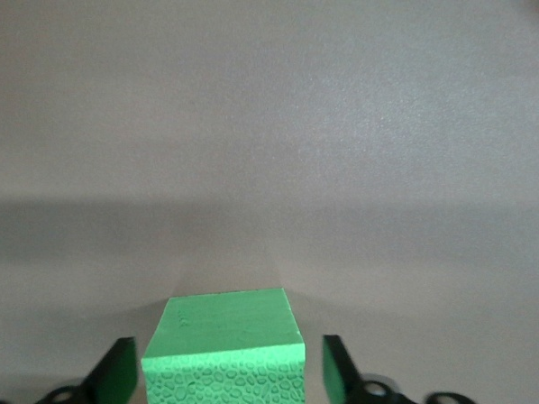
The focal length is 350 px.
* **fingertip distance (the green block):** 4.5 centimeters
